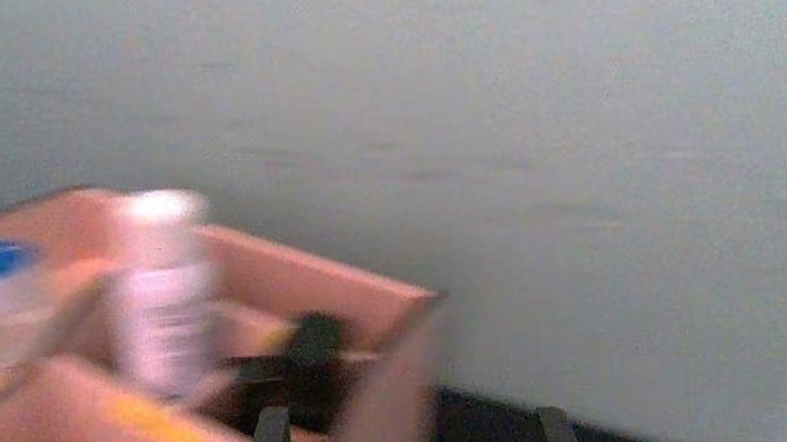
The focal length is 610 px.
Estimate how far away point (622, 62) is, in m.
0.34
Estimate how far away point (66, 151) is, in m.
0.52
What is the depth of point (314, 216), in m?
0.46
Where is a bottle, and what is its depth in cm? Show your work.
Position in the image: (167, 284)
Opposite edges: (112, 291), (212, 296)
Size in the image = sqrt((212 - 112)^2 + (296 - 291)^2) = 100 px
Actual size ≈ 4.8 cm
Depth = focal length * actual size / size in the image = 610 * 4.8 / 100 = 29.3 cm
